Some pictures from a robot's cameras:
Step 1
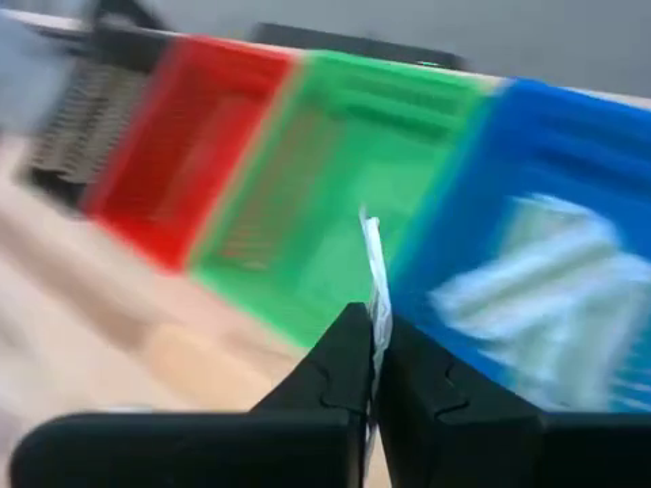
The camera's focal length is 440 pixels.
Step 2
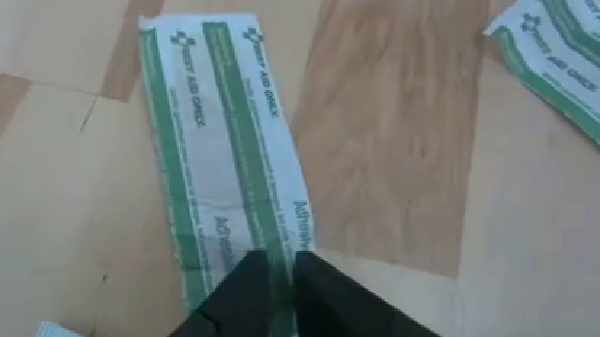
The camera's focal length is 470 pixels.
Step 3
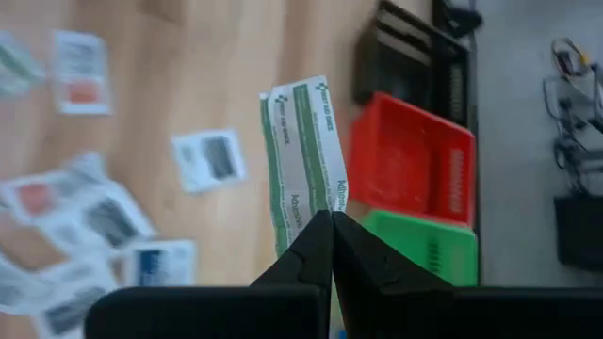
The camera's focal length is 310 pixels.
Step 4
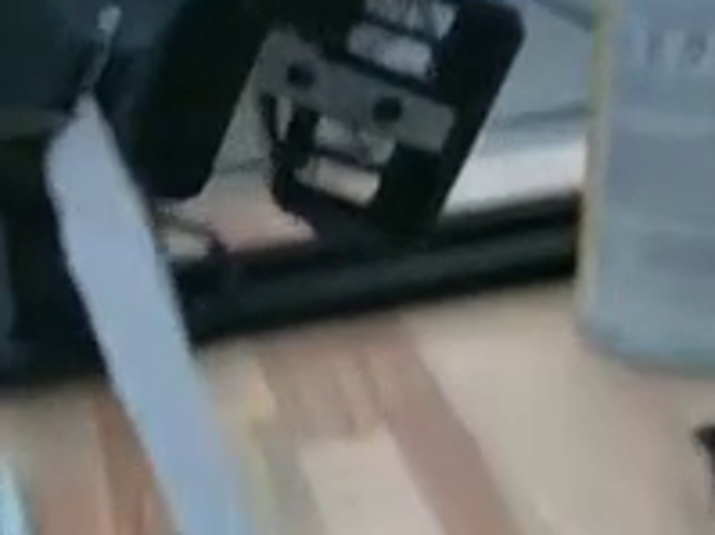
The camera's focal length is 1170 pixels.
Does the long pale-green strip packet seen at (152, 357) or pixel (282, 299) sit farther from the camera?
Pixel (282, 299)

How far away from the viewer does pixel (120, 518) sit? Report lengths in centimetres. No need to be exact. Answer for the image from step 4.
49 cm

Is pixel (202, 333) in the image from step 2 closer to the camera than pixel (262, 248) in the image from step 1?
Yes

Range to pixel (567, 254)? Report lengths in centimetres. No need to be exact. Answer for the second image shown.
11 cm

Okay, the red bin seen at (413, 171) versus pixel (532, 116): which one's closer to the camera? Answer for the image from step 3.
The red bin seen at (413, 171)

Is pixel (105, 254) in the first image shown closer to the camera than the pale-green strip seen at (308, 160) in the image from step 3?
No

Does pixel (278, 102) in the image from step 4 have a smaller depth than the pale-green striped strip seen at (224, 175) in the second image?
No

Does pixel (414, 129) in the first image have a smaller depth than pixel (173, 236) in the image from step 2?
No

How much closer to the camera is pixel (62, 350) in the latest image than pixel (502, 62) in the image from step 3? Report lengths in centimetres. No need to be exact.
150 cm

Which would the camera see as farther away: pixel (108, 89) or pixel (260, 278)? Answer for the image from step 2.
Pixel (108, 89)

